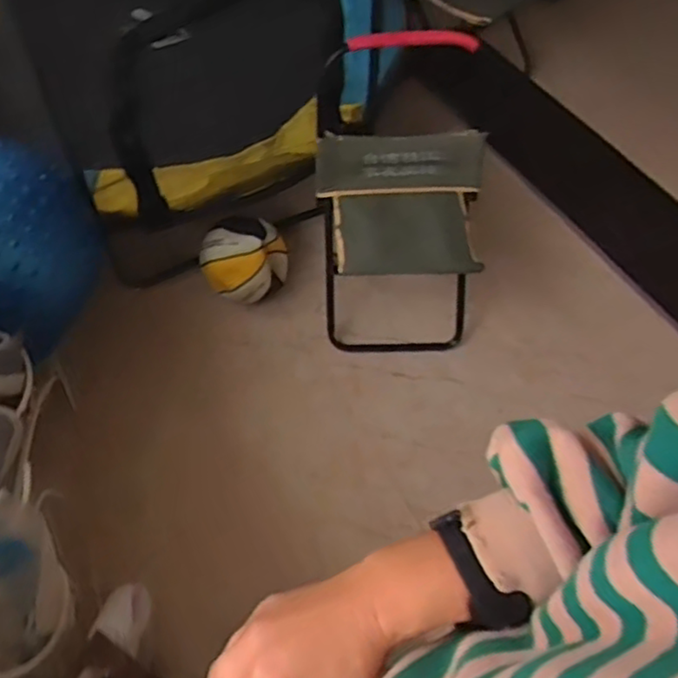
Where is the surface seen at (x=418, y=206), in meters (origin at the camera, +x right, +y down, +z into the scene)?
(0.161, -0.274, 1.375)

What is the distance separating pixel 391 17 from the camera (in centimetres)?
163.4

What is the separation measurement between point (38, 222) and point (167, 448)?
0.67 metres

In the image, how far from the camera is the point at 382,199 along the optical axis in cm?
138.6

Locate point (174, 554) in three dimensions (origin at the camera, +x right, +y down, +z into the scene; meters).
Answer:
(-0.386, 0.497, 1.576)

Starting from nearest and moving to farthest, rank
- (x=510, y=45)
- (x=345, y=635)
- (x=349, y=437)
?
(x=345, y=635) < (x=349, y=437) < (x=510, y=45)

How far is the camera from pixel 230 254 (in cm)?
151.4

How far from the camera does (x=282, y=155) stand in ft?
4.74

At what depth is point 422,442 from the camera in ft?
5.09

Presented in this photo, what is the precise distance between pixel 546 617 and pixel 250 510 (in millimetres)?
1196

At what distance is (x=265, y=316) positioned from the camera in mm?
1611

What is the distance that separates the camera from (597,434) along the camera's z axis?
1.502ft

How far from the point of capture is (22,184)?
1113mm

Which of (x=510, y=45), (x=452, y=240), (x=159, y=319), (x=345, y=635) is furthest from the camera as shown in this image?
(x=510, y=45)

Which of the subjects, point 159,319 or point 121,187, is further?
point 159,319

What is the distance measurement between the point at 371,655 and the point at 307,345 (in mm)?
1187

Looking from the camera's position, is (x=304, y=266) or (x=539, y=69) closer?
(x=304, y=266)

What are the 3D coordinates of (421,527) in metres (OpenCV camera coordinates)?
(0.162, 0.382, 1.454)

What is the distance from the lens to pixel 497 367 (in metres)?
1.63

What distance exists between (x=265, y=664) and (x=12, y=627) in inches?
23.87

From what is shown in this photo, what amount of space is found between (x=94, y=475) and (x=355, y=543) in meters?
0.66

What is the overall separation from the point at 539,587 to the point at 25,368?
2.984 ft
